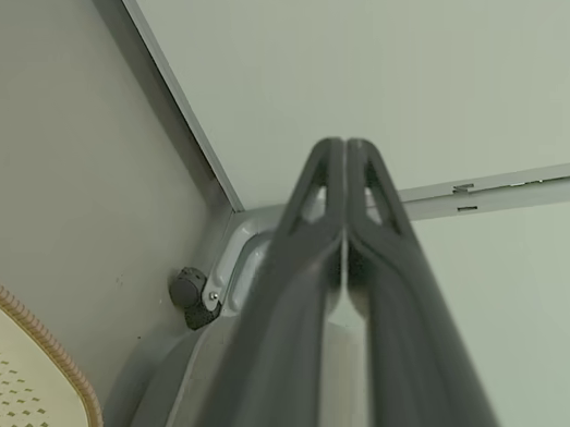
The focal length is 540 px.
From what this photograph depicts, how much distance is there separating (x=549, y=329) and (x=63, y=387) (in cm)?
93.4

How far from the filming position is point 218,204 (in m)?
1.086

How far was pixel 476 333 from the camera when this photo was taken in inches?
44.43

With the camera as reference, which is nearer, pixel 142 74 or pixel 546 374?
pixel 142 74

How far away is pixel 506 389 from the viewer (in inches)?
48.77

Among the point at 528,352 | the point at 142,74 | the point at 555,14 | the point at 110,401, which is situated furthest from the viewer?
the point at 528,352

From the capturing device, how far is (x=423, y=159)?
85.8 cm

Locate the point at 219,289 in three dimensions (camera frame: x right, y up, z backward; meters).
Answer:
(-0.105, -0.122, -0.930)

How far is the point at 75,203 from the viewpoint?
0.729 meters

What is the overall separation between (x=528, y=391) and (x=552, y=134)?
2.315 feet

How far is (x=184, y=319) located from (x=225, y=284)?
0.084 meters

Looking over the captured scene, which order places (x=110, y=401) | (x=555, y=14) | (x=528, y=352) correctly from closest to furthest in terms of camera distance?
(x=555, y=14) → (x=110, y=401) → (x=528, y=352)

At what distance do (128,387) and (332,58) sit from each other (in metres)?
0.546

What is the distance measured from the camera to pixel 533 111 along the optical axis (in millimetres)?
762

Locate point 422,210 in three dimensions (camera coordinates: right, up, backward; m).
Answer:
(0.243, 0.006, -0.932)

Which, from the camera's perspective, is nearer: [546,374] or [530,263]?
[530,263]

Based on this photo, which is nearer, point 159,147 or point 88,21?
point 88,21

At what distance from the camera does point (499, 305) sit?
3.478 feet

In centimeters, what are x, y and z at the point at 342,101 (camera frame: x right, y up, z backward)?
(9.1, 17.4, -80.9)

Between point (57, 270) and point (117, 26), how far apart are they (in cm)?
39.4

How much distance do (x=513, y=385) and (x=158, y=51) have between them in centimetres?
104.1

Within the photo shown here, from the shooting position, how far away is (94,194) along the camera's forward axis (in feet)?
2.497

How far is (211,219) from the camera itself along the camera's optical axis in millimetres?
1055
